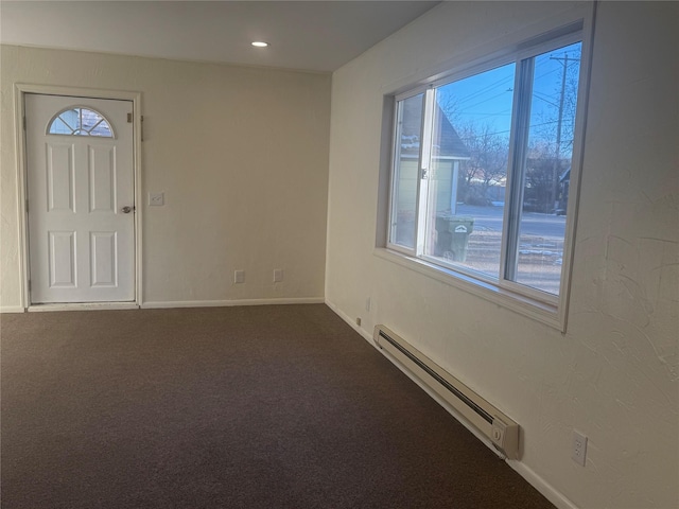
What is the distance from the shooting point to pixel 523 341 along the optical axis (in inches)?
99.3

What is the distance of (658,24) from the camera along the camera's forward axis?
183cm

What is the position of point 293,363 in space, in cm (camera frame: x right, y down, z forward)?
(-34, 80, 394)

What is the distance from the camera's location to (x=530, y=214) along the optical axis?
8.77ft

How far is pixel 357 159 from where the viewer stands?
487 centimetres

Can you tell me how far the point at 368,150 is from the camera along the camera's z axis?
4.57 metres

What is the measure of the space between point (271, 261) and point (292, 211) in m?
0.57

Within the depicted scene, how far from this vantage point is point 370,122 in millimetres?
4527

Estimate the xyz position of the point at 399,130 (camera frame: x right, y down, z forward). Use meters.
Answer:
(0.47, -0.97, 4.23)

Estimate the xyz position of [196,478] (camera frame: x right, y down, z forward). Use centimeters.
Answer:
(-64, 101, 242)

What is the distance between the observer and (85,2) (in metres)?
3.57

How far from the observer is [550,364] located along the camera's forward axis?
235 cm

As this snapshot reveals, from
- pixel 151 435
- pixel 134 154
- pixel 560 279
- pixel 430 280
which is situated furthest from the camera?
pixel 134 154

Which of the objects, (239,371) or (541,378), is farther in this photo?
(239,371)

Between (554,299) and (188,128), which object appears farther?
(188,128)

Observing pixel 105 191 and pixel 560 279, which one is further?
pixel 105 191

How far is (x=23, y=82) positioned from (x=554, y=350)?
4941mm

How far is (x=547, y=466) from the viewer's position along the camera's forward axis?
2.37m

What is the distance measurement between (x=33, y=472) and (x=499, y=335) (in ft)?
7.49

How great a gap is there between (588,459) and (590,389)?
28cm

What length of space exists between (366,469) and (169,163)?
376cm

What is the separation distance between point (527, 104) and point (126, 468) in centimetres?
264

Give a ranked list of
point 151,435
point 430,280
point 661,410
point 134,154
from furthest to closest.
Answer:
point 134,154 → point 430,280 → point 151,435 → point 661,410
